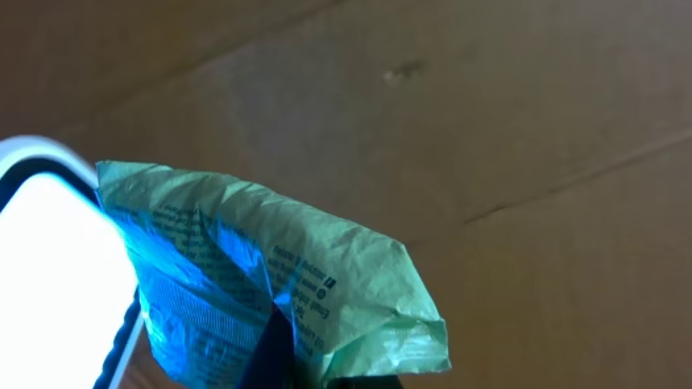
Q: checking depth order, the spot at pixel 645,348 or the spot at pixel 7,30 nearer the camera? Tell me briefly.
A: Closer: the spot at pixel 7,30
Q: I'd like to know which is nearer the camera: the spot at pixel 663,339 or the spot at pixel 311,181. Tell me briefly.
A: The spot at pixel 311,181 sits closer.
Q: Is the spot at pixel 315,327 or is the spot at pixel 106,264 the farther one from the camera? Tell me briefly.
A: The spot at pixel 106,264 is deeper.
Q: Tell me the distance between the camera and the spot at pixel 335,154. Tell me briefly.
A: Maybe 9.3 inches.
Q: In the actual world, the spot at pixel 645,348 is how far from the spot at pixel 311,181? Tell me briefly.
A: About 9.9 inches.
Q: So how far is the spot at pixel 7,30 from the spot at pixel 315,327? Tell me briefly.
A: 9.3 inches
